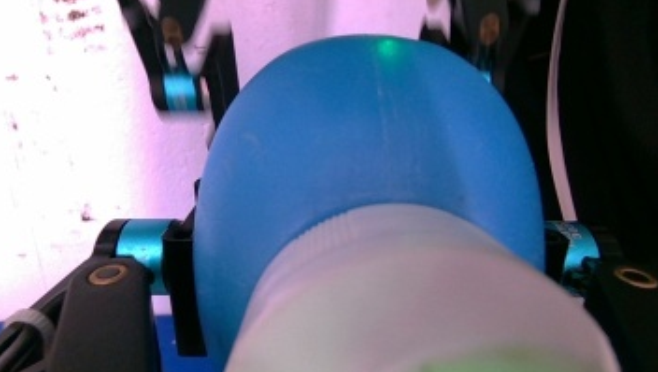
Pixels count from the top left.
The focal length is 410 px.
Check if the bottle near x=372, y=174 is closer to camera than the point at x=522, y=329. No
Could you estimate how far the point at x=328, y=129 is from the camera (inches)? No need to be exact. About 3 in from the camera.
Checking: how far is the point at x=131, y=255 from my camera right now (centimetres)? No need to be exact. About 10 cm from the camera.
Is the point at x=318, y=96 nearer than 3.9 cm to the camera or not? No
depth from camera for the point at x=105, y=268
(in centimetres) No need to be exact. About 9 cm from the camera.
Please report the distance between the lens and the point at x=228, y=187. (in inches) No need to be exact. The camera is 4 in from the point at x=228, y=187.
